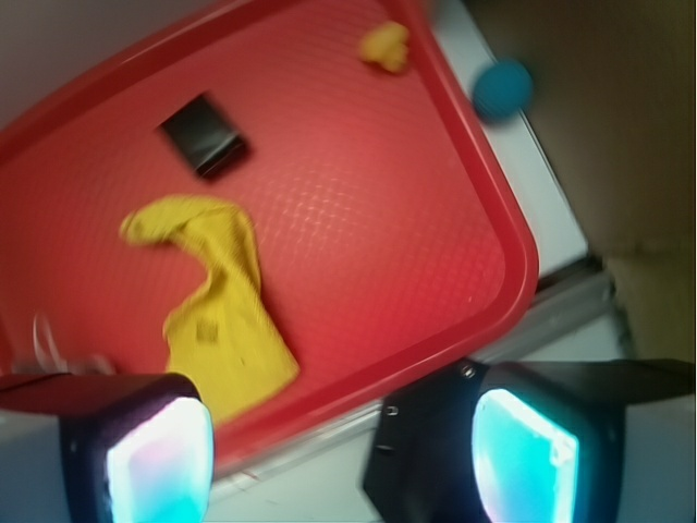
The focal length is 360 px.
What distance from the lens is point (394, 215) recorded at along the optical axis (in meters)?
0.25

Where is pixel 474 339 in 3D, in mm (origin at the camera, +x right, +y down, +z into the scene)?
(92, 46, 228)

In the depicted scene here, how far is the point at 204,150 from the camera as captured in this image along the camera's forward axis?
238 mm

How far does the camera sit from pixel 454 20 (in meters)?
0.25

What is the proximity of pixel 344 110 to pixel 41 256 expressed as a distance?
24.7cm

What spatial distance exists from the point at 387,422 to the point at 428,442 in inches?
1.15

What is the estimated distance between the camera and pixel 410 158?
246 millimetres

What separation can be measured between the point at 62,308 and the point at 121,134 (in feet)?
0.44

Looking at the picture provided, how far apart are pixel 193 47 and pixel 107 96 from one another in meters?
0.07

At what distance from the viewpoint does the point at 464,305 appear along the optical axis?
244 millimetres

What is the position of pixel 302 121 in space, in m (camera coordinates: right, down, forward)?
(-0.020, -0.100, 0.247)

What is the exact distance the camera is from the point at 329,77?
9.71 inches

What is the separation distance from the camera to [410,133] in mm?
246

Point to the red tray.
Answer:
[513, 272]

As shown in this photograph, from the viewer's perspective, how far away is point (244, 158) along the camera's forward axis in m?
0.25
